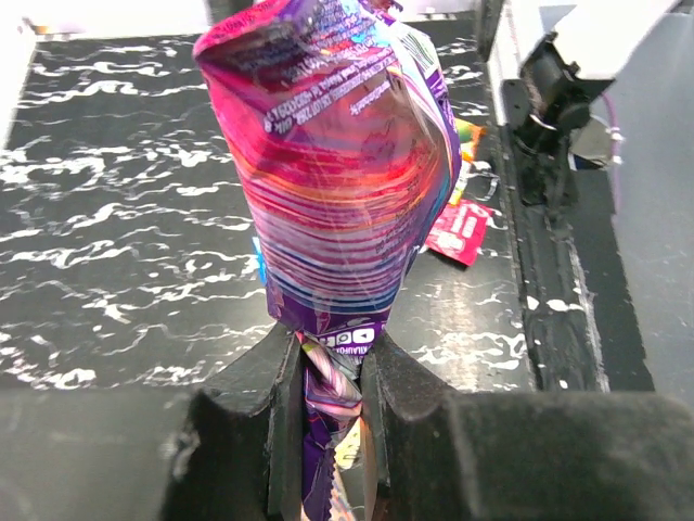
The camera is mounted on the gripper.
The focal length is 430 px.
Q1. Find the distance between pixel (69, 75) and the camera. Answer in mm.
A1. From the viewpoint of this photo, pixel (69, 75) is 658 millimeters away.

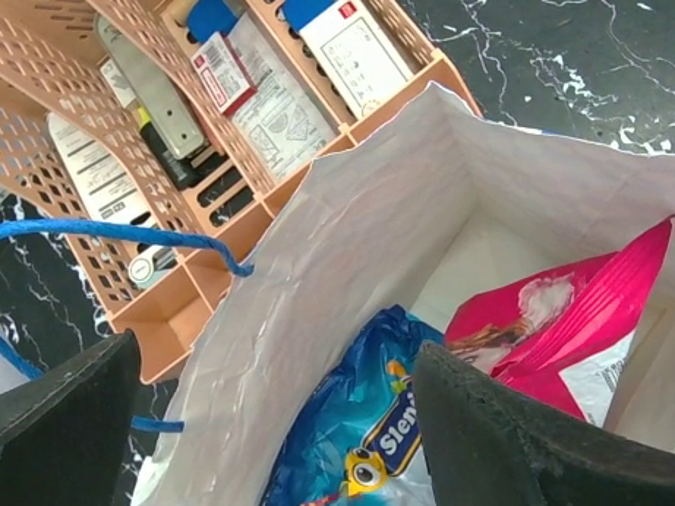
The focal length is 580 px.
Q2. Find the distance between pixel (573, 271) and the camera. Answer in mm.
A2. From the viewpoint of this photo, pixel (573, 271) is 264 millimeters away.

